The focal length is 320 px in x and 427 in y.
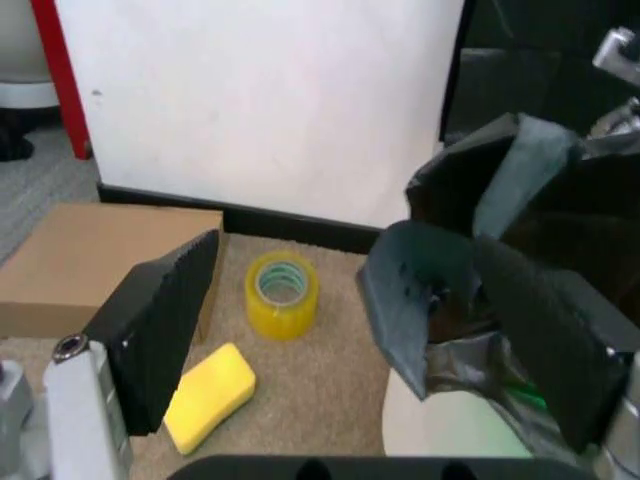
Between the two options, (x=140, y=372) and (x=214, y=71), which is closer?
(x=140, y=372)

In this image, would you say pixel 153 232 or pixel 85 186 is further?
pixel 85 186

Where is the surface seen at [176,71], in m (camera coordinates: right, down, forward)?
(-0.240, -0.217, 0.537)

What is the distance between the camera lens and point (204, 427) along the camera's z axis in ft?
1.314

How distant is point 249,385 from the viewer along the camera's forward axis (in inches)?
17.46

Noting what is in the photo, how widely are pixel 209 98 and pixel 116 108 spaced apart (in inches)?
6.97

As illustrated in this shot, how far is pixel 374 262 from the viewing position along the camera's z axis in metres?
0.173

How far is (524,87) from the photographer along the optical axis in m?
0.467

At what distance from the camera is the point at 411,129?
549 millimetres

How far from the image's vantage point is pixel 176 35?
51.2 cm

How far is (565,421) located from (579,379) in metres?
0.011

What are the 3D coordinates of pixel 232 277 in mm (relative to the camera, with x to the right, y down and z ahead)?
(-159, 45, 592)

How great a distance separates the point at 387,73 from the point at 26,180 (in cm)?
79.8

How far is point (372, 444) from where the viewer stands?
43.7 centimetres

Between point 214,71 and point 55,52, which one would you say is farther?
point 55,52

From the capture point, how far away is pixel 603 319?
79 millimetres

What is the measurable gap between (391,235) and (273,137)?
43.7 cm
